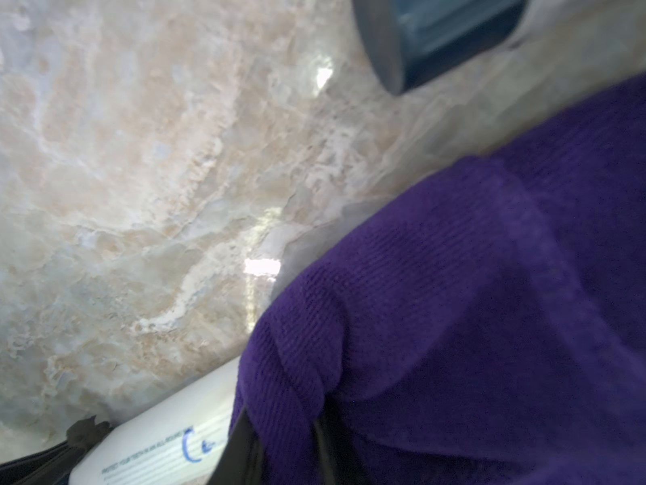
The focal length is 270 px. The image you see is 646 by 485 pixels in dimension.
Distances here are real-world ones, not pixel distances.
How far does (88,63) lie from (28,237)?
77 mm

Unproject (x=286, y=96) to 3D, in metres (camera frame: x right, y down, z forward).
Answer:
(-0.011, -0.038, 0.076)

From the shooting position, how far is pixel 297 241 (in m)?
0.092

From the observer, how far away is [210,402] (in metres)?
0.106

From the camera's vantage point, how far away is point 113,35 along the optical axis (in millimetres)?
74

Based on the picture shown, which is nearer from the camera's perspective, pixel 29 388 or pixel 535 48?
pixel 535 48

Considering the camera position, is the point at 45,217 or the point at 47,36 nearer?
the point at 47,36

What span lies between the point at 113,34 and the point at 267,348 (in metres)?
0.096

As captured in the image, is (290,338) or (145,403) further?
(145,403)

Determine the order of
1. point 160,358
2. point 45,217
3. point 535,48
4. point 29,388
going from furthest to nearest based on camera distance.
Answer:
point 29,388 → point 160,358 → point 45,217 → point 535,48

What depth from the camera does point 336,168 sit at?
8.2 cm

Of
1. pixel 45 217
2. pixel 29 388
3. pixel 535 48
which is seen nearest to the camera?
pixel 535 48

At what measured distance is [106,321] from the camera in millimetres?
116

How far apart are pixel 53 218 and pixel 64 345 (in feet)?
0.223

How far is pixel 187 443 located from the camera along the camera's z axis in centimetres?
10.6

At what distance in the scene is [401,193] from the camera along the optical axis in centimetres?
8.2

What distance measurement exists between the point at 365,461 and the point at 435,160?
0.313 feet

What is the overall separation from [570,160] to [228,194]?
93 millimetres

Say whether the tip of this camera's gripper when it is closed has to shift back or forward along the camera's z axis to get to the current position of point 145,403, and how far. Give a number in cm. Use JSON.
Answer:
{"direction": "forward", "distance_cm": 4.0}

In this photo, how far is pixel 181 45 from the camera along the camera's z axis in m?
0.073

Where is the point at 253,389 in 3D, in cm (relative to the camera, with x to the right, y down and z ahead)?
(-1.9, 3.6, 7.0)

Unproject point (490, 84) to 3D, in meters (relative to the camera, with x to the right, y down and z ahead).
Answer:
(0.040, -0.036, 0.070)

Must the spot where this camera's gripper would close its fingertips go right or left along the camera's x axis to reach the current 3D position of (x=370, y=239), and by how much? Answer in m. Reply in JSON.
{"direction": "right", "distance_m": 0.022}

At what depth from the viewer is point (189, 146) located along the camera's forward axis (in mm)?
84

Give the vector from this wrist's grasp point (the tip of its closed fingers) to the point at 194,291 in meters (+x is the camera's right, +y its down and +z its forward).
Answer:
(-0.043, -0.032, 0.010)

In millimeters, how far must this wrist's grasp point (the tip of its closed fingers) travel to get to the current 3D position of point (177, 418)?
57

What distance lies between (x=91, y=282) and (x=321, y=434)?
111 millimetres
